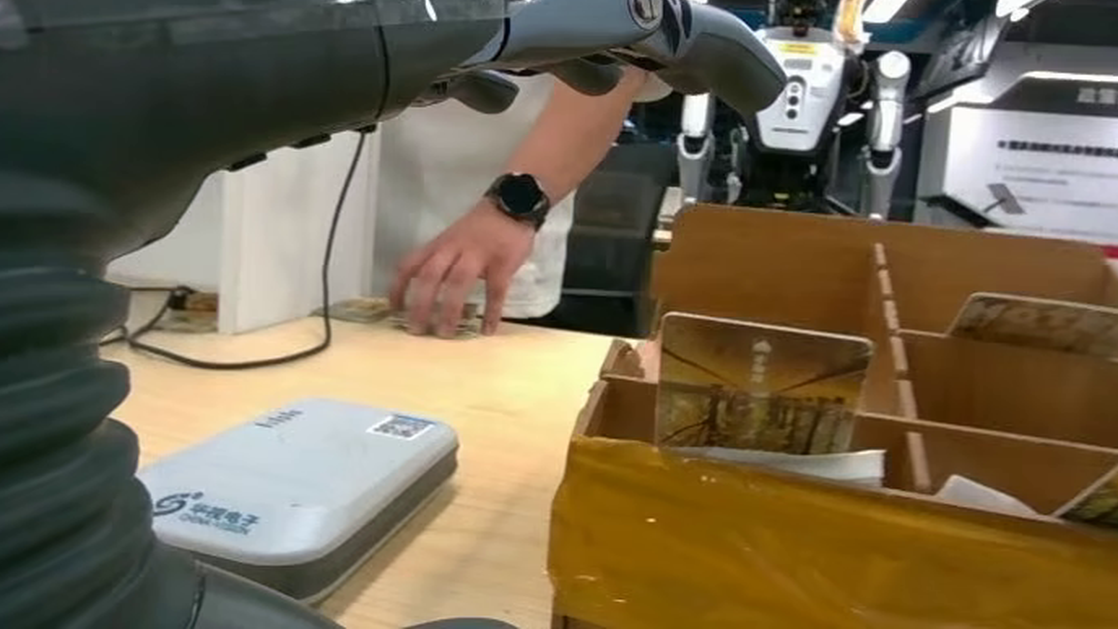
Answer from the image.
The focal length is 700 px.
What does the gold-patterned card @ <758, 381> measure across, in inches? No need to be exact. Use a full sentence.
A gripper closing on the gold-patterned card @ <758, 381> needs an opening of about 2in.

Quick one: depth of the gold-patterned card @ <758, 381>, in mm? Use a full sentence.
In this image, the depth of the gold-patterned card @ <758, 381> is roughly 193mm.

